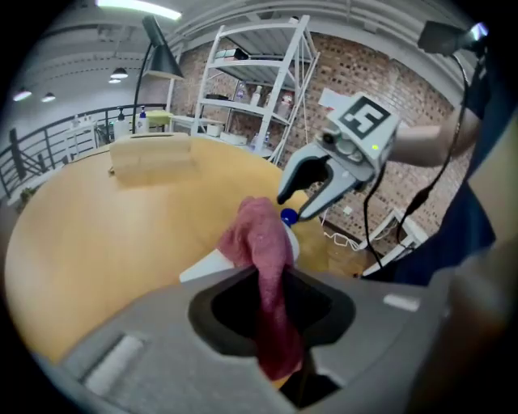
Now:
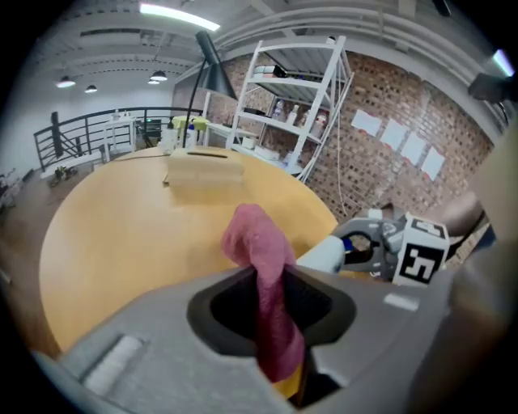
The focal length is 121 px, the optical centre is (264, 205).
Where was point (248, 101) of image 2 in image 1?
[211, 89]
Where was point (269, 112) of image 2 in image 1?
[233, 97]
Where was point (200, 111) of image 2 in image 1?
[163, 105]
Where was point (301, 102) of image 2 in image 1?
[266, 84]
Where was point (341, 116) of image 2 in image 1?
[308, 96]
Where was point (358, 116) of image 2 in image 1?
[325, 94]
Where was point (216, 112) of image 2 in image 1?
[180, 104]
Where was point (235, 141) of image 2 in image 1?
[200, 131]
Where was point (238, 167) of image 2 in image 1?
[184, 144]
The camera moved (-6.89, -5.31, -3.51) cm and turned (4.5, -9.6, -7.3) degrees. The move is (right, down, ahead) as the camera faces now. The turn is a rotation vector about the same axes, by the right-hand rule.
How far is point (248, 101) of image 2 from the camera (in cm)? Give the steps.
Match in image 1: (211, 89)
Lens distortion: too large to triangulate
Estimated depth ≈ 177.6 cm
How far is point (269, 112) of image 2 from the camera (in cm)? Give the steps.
Match in image 1: (233, 97)
Lens distortion: too large to triangulate
Estimated depth ≈ 158.4 cm
